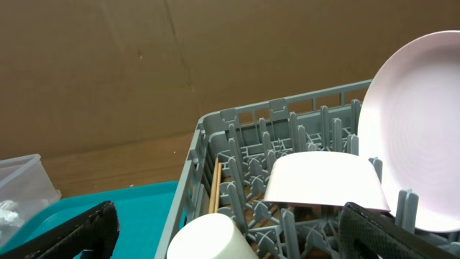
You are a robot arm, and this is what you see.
What lateral correction lines the TCP up with the thin wooden stick at pixel (216, 164), in inches? Number only. Positive means right. Answer: -0.9
